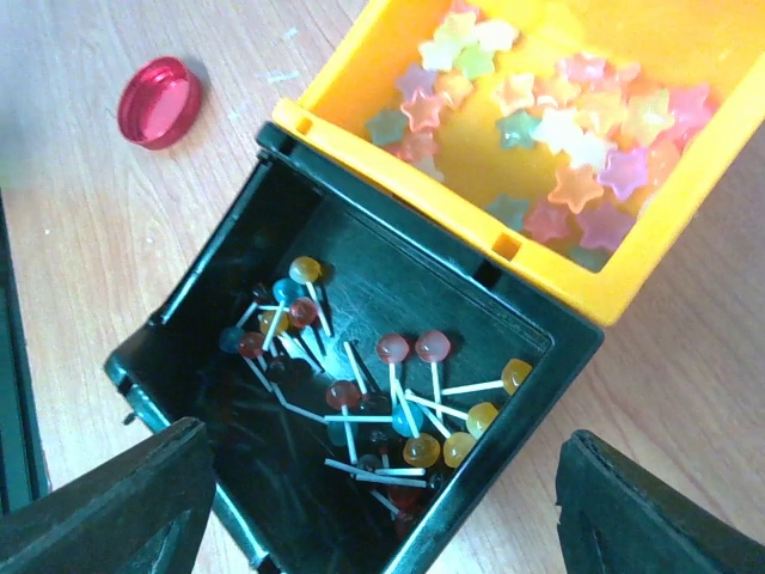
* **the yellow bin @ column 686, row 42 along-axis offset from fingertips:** 13 centimeters
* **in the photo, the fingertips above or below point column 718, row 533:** above
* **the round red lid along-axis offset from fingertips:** 28 centimeters
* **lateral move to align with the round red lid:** left 16 centimeters
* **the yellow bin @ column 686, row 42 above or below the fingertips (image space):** above
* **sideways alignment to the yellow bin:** right 11 centimeters
